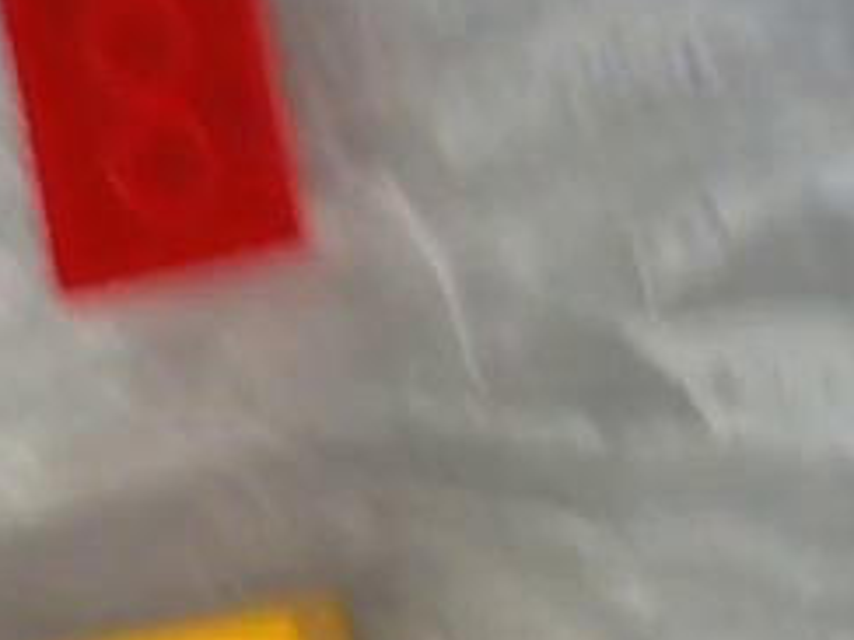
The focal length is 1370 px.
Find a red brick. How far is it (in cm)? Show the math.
Pixel: (148, 78)
Endpoints: (19, 108), (273, 57)
Span in pixels = sqrt((273 - 19)^2 + (108 - 57)^2) = 259 px
Physical span ≈ 3.2 cm
Distance from the camera = focal length * physical span / span in pixels = 1370 * 3.2 / 259 = 16.9 cm
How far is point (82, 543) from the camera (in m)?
0.191
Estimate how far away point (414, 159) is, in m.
0.183
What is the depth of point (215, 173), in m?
0.164
